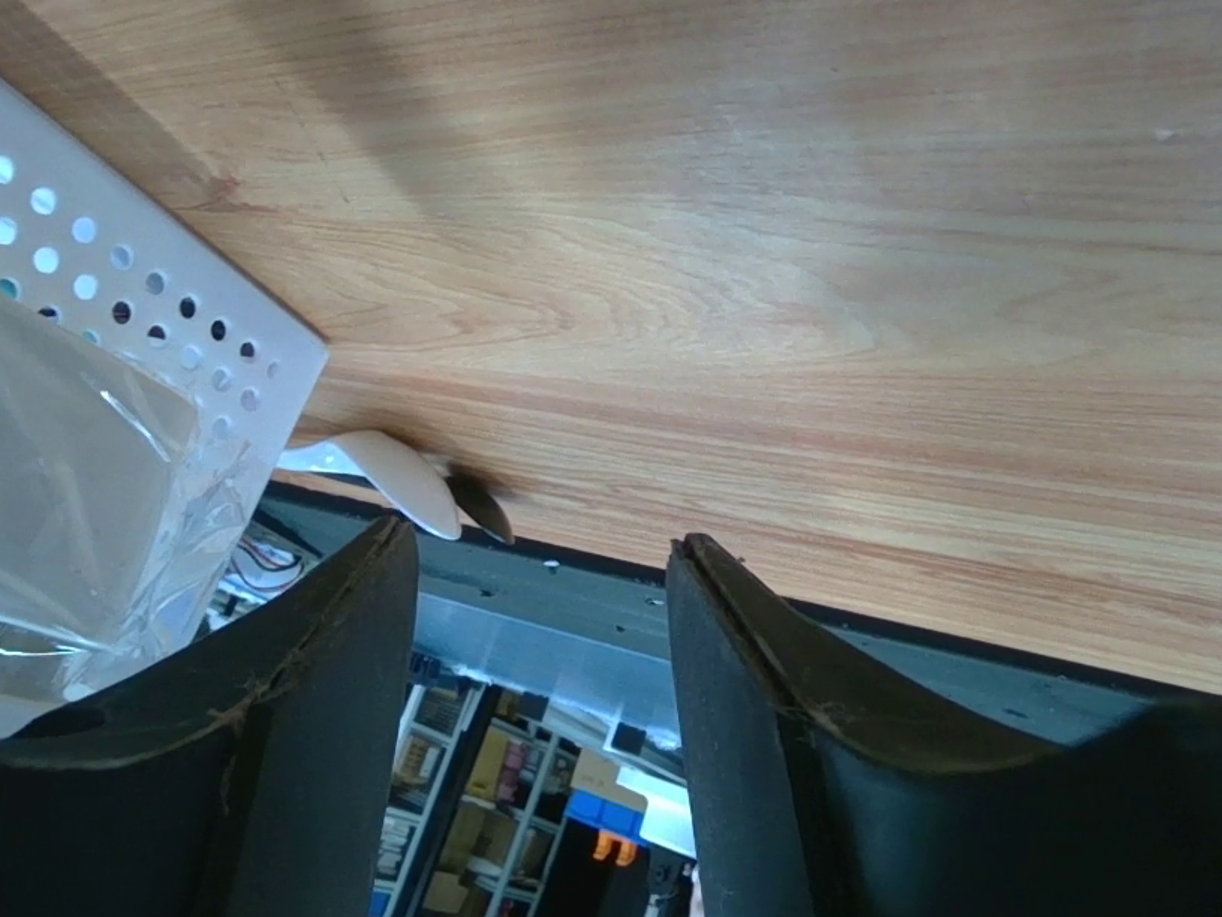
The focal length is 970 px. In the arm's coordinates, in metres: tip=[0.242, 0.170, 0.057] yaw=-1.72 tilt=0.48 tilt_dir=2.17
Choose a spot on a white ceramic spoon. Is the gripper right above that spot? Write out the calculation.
White ceramic spoon: pixel (370, 456)
Going straight down, the gripper lands at: (632, 292)
Gap right in the image ≈ -0.067 m
Gap up in the image ≈ -0.123 m
Image right, in the arm's axes = (cos(yaw), sin(yaw)) = (cos(-1.72), sin(-1.72)) = (-0.149, -0.989)
Image up, in the arm's axes = (-sin(yaw), cos(yaw)) = (0.989, -0.149)
Move = gap right * image right + gap up * image up = -0.067 * (-0.149, -0.989) + (-0.123) * (0.989, -0.149) = (-0.112, 0.085) m
Target = tip + move = (0.242, 0.170) + (-0.112, 0.085) = (0.130, 0.255) m
Distance to move = sqrt((-0.112)^2 + 0.085^2) = 0.141 m
Lined up (within 0.02 m)? 0.141 >= 0.02, so no
